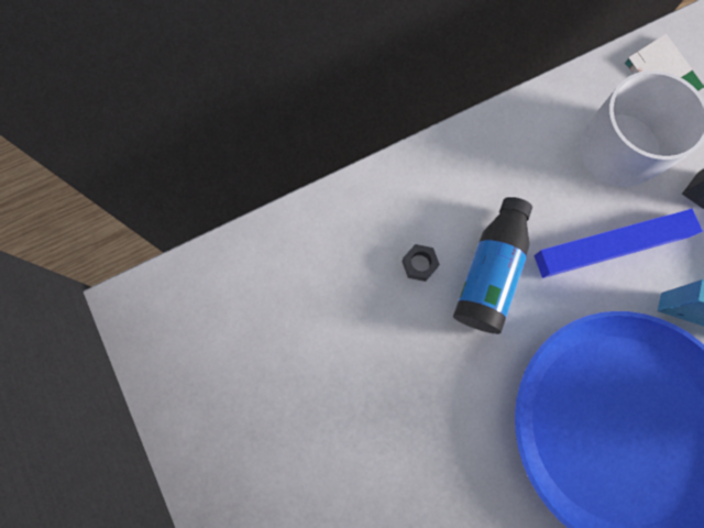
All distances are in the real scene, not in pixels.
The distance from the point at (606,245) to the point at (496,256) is 12.0 cm.
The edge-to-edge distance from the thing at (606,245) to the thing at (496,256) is 1.3 cm.
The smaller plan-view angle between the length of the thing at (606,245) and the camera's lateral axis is 16°.
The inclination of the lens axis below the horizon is 76°.
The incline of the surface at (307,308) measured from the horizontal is 0°.
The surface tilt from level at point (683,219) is 0°.
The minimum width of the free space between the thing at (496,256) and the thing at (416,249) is 2.8 cm.
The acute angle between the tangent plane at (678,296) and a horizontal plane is 90°.
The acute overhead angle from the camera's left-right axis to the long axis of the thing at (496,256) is 68°.
